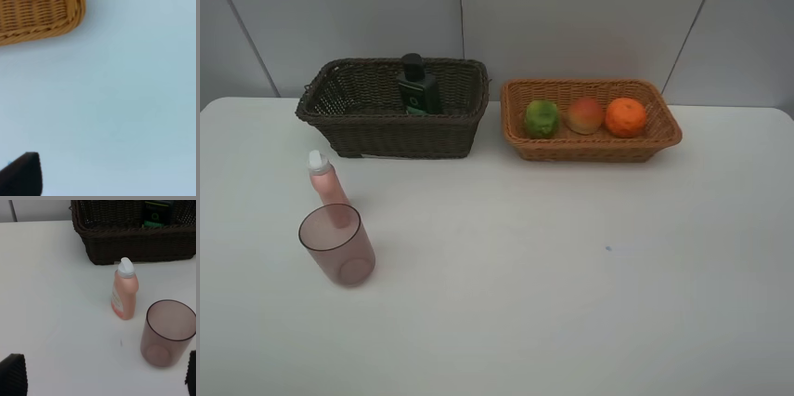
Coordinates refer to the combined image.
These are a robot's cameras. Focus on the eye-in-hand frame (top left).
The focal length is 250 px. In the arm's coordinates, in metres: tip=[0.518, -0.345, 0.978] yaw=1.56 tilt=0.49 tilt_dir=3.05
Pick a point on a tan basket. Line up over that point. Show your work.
Tan basket: at (36, 21)
Where the gripper would land: (121, 136)
Offset right in the picture ~ -0.124 m
Offset up in the picture ~ 0.172 m
Picture right, in the arm's axes = (cos(yaw), sin(yaw)) = (cos(1.56), sin(1.56)) = (0.011, 1.000)
Picture up, in the arm's axes = (-sin(yaw), cos(yaw)) = (-1.000, 0.011)
Move = offset right * picture right + offset up * picture up = -0.124 * (0.011, 1.000) + 0.172 * (-1.000, 0.011) = (-0.173, -0.122) m
New position = tip + move = (0.518, -0.345) + (-0.173, -0.122) = (0.345, -0.467) m
Distance to move = sqrt((-0.173)**2 + (-0.122)**2) = 0.212 m
Lined up already (within 0.02 m)? 0.212 >= 0.02, so no
